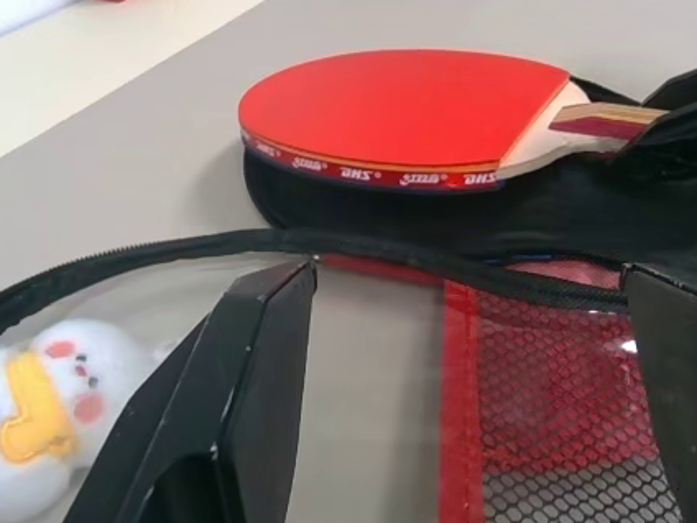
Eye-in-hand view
Check which of pixel (579, 226) and pixel (188, 446) is farther from the camera. Reply in plain English.
=> Pixel (579, 226) is further away.
Now find how far pixel (262, 206) is from pixel (188, 446). Round it. Reply in plain English.
=> roughly 9 inches
Along the viewing direction, how far away is pixel (671, 87)? Round it. Reply in plain English.
=> Approximately 10 inches.
Figure out whether pixel (401, 494) or pixel (586, 244) is nearer the camera. Reply in plain English.
=> Pixel (401, 494), by the look of it.
Is pixel (696, 244) in excess of 5 inches from the lens?
=> yep
